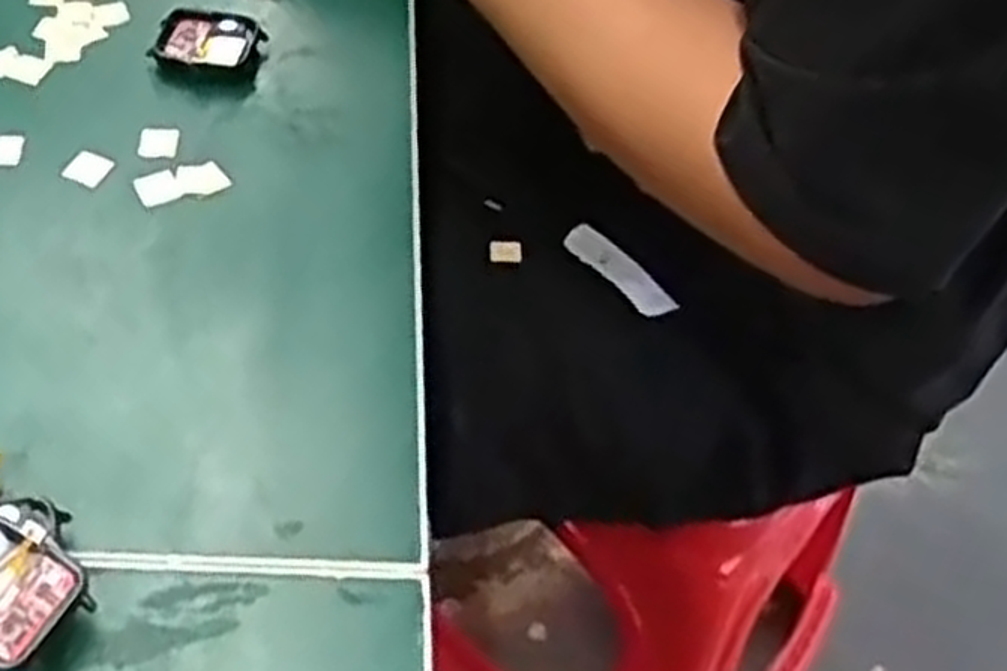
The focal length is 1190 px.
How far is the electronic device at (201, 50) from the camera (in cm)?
53.6
